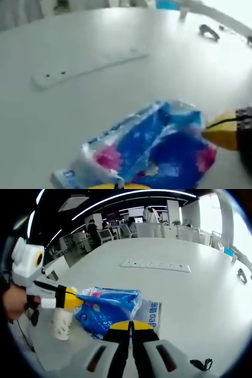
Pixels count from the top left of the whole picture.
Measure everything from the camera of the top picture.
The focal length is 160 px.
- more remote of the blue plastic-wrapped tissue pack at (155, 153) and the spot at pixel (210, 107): The spot at pixel (210, 107).
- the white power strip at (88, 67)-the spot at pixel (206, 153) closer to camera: The spot at pixel (206, 153).
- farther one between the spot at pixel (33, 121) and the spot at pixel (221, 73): The spot at pixel (221, 73).
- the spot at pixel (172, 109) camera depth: 7.3 inches.
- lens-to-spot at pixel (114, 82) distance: 12.0 inches.
